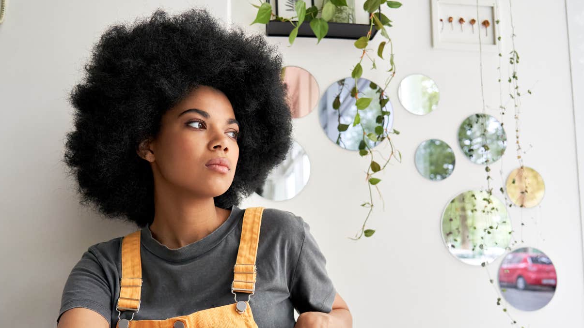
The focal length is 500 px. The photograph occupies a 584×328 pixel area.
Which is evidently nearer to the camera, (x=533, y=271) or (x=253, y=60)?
(x=253, y=60)

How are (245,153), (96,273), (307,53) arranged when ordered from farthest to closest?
(307,53), (245,153), (96,273)

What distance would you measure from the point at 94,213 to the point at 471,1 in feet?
5.54

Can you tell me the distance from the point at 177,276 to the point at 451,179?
47.9 inches

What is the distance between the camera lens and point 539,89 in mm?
2162

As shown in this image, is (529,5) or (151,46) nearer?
(151,46)

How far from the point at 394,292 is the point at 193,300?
946 mm

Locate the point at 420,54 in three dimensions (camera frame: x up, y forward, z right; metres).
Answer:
(0.45, 2.05, 0.52)

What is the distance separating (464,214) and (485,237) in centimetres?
13

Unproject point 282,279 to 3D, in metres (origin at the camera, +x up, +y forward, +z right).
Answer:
(-0.30, 1.31, -0.03)

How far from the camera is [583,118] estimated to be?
2.18 m

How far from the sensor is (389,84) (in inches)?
79.4

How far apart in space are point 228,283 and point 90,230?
515 mm

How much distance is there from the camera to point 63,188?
1.49 metres

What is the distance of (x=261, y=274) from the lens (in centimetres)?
130

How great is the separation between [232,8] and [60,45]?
0.66 m

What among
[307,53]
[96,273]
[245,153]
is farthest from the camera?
[307,53]

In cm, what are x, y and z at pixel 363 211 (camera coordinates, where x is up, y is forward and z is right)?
(-18, 194, 28)

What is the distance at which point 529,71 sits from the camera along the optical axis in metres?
2.17

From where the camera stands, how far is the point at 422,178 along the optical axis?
2002 mm

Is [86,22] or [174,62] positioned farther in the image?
[86,22]

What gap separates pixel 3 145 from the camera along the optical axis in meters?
1.46

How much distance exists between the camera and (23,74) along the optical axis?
4.88 feet
